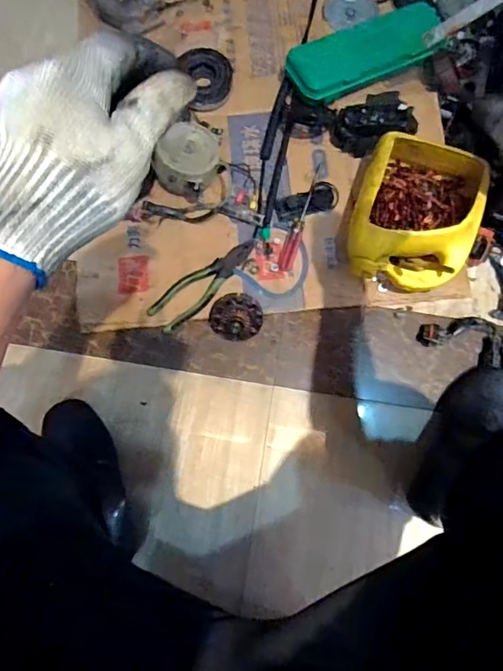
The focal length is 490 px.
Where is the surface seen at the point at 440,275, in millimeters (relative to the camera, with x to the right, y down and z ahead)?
(278, -88, 716)

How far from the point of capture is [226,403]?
0.746m

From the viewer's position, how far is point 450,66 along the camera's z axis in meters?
0.789

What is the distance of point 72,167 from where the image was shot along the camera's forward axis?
0.727ft

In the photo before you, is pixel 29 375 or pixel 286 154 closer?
pixel 29 375

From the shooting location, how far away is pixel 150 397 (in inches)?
29.47

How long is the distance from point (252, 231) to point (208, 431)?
32.6 centimetres

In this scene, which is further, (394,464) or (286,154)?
(286,154)

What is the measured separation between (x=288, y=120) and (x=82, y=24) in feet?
1.509

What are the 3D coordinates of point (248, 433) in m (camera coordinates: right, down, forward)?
(-0.004, 0.146, 0.740)

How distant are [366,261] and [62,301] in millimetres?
484

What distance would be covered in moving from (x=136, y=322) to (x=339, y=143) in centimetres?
45.2

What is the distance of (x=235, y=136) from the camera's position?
838 mm

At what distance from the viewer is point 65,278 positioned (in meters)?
0.800

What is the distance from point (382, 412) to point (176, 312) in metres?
0.353

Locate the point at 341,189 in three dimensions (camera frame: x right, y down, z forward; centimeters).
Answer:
(14.9, -24.1, 79.6)

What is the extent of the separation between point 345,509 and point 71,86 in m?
0.667

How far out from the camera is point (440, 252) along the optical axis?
2.322 feet

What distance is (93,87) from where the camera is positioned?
232 mm

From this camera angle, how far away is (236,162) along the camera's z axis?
826 mm
